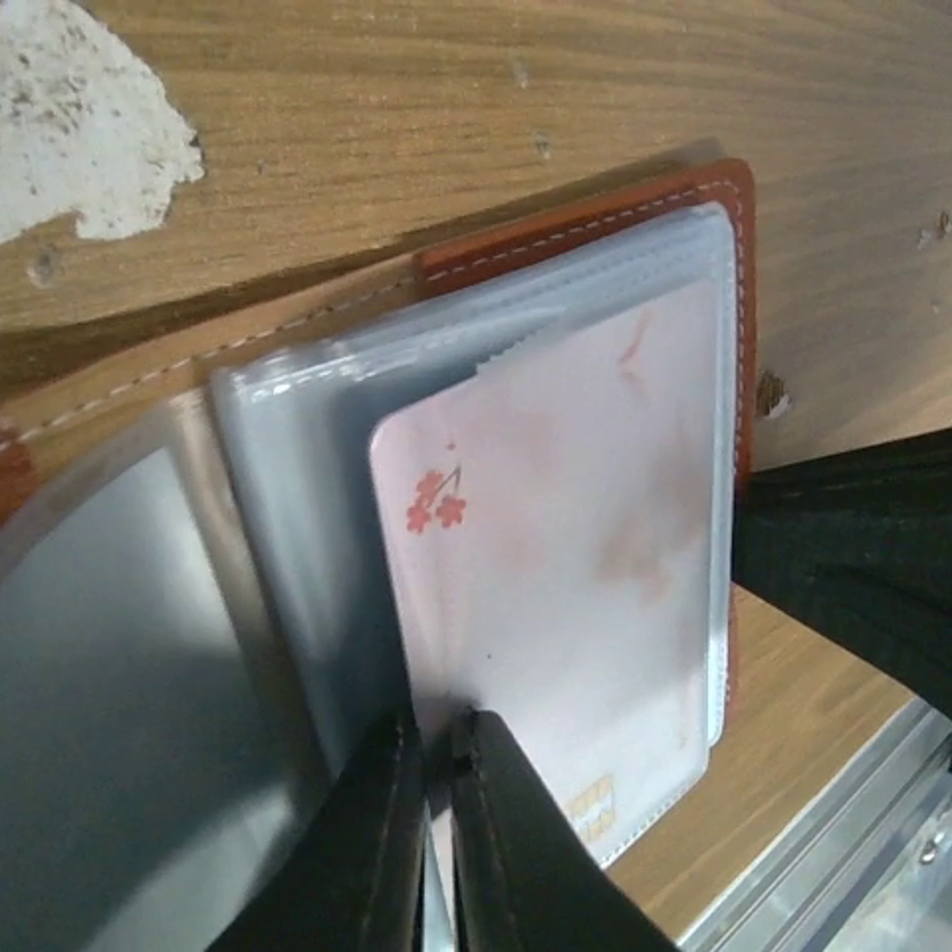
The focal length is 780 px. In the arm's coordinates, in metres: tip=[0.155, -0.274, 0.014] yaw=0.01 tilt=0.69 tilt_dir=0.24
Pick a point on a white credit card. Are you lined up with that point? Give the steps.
White credit card: at (574, 576)
Spot straight below the gripper: (437, 763)
Gap right in the picture ≈ 0.020 m
Gap up in the picture ≈ 0.020 m
Picture right, in the arm's axes = (cos(yaw), sin(yaw)) = (cos(0.01), sin(0.01)) = (1.000, 0.010)
Picture up, in the arm's axes = (-sin(yaw), cos(yaw)) = (-0.010, 1.000)
Move = gap right · picture right + gap up · picture up = 0.020 · (1.000, 0.010) + 0.020 · (-0.010, 1.000) = (0.020, 0.020) m
New position = tip + move = (0.155, -0.274) + (0.020, 0.020) = (0.175, -0.254) m
Distance to move = √(0.020² + 0.020²) = 0.028 m
Lined up (within 0.02 m)? 0.028 ≥ 0.02, so no
